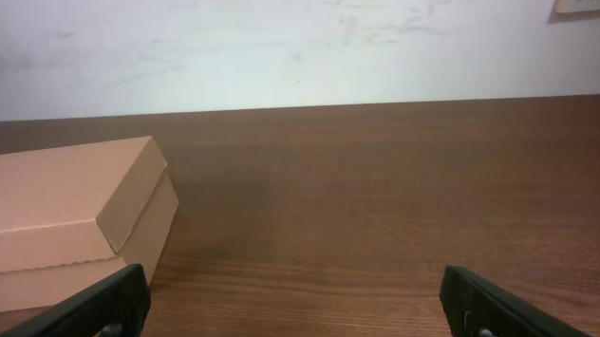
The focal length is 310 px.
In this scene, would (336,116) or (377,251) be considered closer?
(377,251)

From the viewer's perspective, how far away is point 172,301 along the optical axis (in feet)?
0.93

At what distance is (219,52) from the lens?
22.39 inches

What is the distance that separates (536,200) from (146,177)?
0.43 metres

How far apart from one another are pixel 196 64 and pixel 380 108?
0.36 meters

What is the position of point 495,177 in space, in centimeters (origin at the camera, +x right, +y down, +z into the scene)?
(24.7, 1.2, 38.9)

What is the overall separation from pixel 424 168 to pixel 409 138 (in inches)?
3.35

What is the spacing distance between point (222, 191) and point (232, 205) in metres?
0.04

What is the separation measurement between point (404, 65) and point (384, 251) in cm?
37.7

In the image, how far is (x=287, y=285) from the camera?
0.29 meters

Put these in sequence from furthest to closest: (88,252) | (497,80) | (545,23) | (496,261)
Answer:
1. (497,80)
2. (545,23)
3. (496,261)
4. (88,252)

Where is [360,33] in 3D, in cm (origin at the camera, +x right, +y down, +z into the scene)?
(10.4, -23.2, 52.9)

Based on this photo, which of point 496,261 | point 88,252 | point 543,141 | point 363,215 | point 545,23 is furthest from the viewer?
point 545,23

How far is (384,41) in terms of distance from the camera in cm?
53.2

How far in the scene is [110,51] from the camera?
58.6 centimetres

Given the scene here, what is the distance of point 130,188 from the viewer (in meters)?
0.28

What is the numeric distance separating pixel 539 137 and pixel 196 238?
50.2 centimetres

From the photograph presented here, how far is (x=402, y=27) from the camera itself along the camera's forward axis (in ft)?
1.70

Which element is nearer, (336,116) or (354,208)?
(354,208)

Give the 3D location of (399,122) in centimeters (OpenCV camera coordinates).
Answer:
(17.2, -7.9, 53.4)

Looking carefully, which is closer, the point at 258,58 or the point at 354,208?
the point at 354,208

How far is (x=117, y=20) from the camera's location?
0.55m

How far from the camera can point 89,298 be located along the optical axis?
0.227 feet
